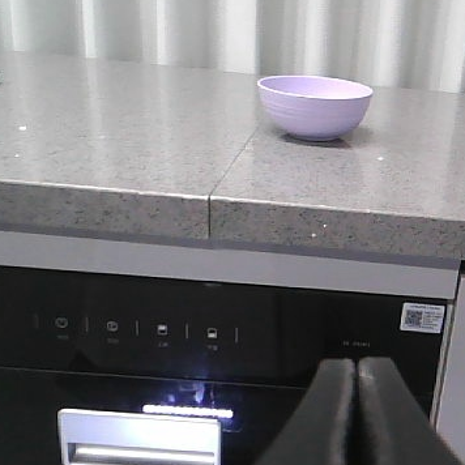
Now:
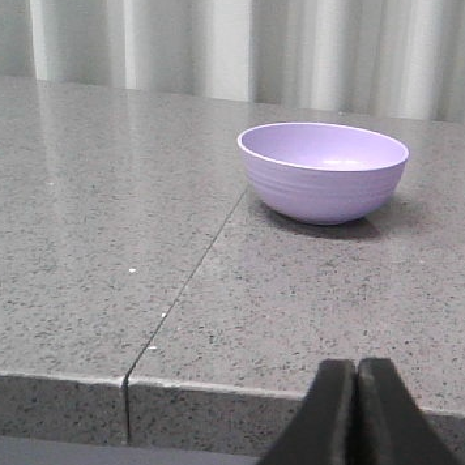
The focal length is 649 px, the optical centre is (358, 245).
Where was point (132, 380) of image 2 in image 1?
[212, 197]
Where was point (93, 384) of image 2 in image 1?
[191, 199]
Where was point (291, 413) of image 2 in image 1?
[301, 215]
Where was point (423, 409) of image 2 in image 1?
[374, 211]
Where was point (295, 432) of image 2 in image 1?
on the gripper
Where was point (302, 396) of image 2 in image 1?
[307, 205]
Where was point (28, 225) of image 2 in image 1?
[123, 136]
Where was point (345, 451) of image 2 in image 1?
on the gripper
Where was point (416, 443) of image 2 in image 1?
on the gripper
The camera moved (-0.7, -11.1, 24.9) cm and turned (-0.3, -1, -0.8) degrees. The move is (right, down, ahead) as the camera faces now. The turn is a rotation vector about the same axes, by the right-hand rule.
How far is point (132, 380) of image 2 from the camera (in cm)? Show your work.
In image 1: (212, 197)
Lens distortion: small
Corrected for the turn = (212, 197) rotated by (0.3, 1, 0.8) degrees = (225, 192)
Shift in y = 192 - 380 = -188 px
Pixels from centre = 192 - 245 = -53 px
Depth = (focal length * move down - pixels from centre * move ahead) / shift = (649 * (-11.1) - (-53) * 24.9) / (-188) = (-7203.9 - (-1319.7)) / (-188) = -5884.2 / (-188) = 31.3 cm
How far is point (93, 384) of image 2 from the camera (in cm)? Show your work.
In image 1: (191, 199)
Lens distortion: small
Corrected for the turn = (191, 199) rotated by (0.3, 1, 0.8) degrees = (204, 194)
Shift in y = 194 - 384 = -190 px
Pixels from centre = 194 - 245 = -51 px
Depth = (focal length * move down - pixels from centre * move ahead) / shift = (649 * (-11.1) - (-51) * 24.9) / (-190) = (-7203.9 - (-1269.9)) / (-190) = -5934 / (-190) = 31.2 cm
